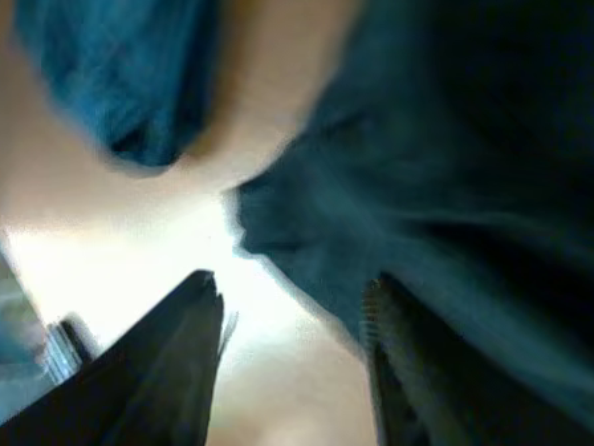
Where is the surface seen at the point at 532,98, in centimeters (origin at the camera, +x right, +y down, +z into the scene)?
(8.5, -4.5, 15.4)

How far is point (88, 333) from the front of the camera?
0.474 metres

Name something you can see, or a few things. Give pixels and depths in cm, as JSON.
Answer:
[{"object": "T-shirt", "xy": [508, 154], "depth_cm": 16.0}]

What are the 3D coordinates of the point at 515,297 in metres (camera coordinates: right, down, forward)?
(0.082, 0.028, 0.162)

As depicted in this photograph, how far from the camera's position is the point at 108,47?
0.322 metres

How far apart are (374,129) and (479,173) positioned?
5.1 cm

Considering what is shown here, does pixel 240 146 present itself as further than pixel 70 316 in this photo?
No

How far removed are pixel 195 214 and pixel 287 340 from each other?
0.117 metres

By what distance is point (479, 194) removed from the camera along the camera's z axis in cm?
16.7

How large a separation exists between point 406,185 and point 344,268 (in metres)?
0.056

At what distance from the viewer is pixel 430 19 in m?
0.172

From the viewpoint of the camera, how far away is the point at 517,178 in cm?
15.9

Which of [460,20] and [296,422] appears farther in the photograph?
[296,422]

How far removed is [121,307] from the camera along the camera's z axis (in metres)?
0.412

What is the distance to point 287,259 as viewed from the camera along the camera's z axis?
0.802 ft

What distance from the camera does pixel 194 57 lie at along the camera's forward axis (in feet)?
0.885

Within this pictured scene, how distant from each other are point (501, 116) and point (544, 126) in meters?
0.015
